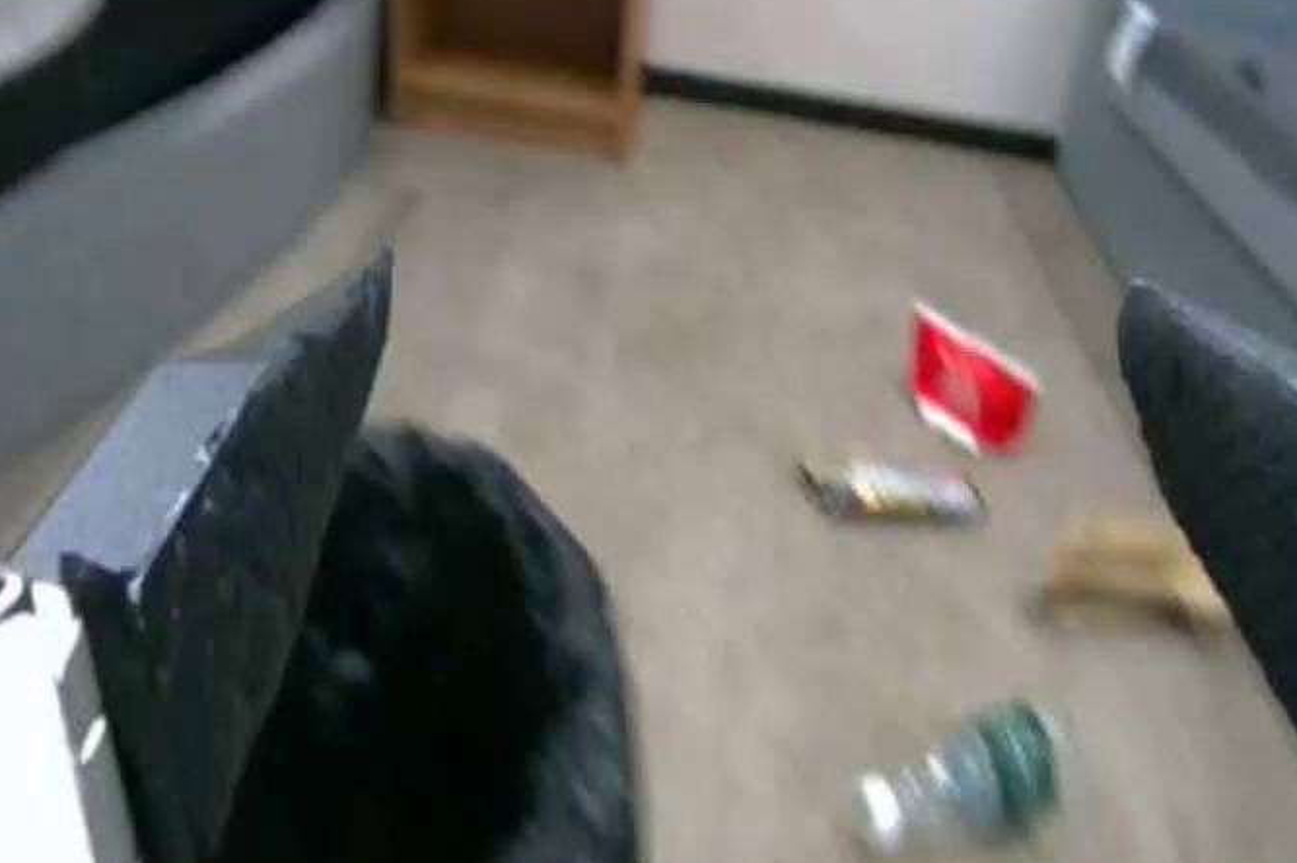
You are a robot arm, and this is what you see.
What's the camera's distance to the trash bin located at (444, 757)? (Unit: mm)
Its depth is about 500 mm.
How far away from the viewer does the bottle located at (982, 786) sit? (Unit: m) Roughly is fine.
Roughly 0.68 m.
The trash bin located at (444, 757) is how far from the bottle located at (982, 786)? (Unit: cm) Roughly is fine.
The distance is about 39 cm.
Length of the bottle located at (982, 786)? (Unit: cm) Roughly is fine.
Approximately 16 cm.
